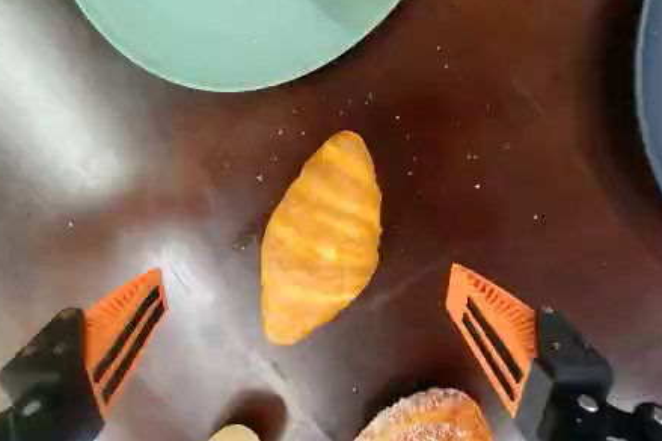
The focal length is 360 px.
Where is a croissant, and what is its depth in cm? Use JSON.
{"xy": [320, 242], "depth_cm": 19.5}
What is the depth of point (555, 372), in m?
0.10
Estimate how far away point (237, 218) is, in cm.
25.7
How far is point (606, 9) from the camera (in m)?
0.17
